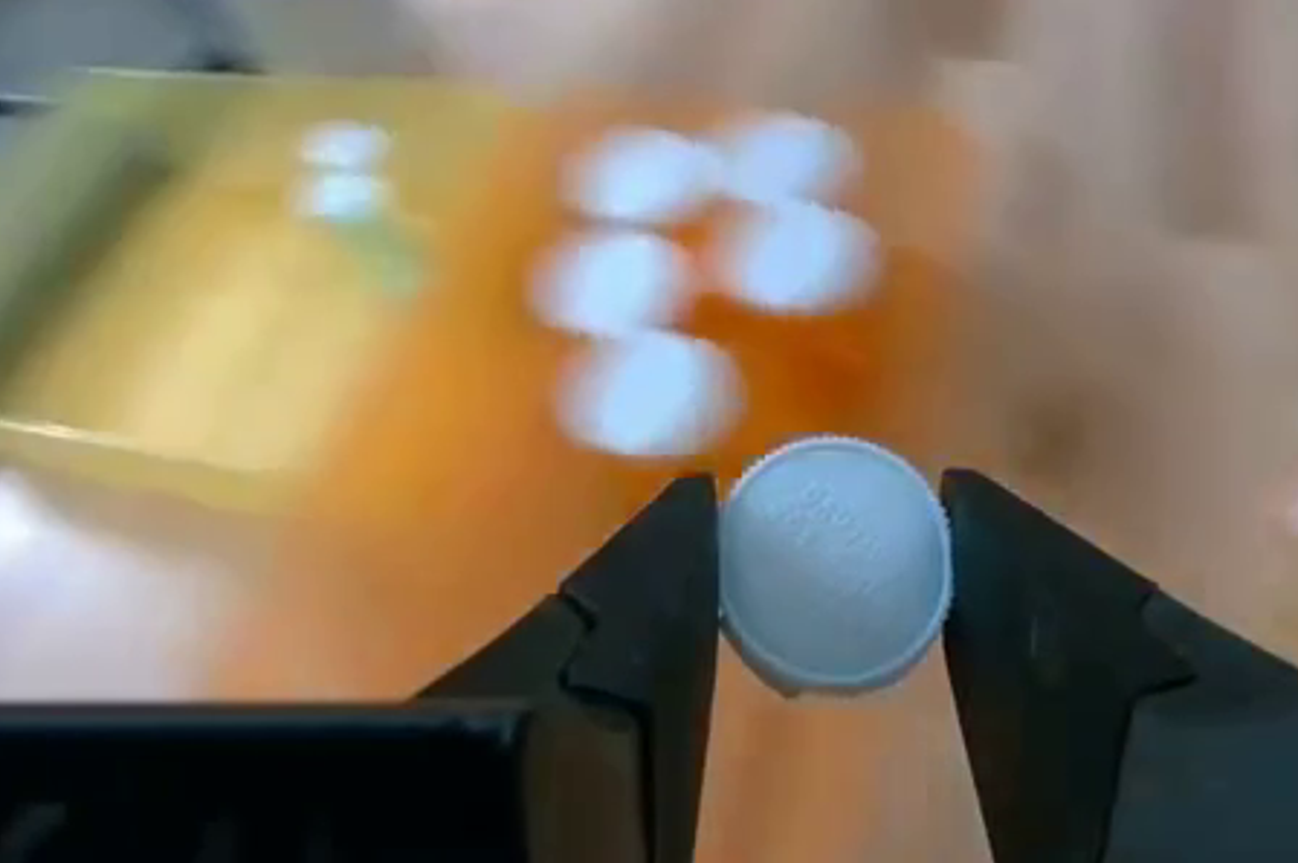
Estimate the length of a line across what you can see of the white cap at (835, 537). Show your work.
Real size ~ 2.7 cm
Opposite edges: (835, 438), (835, 690)
Size in pixels = 690 - 438 = 252 px
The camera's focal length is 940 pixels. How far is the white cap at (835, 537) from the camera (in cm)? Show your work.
Distance = focal length * real size / size in pixels = 940 * 2.7 / 252 = 10.1 cm
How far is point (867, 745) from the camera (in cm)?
28.5
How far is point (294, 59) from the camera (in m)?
0.504
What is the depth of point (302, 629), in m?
0.340
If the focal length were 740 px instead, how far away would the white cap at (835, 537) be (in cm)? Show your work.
Distance = focal length * real size / size in pixels = 740 * 2.7 / 252 = 7.9 cm
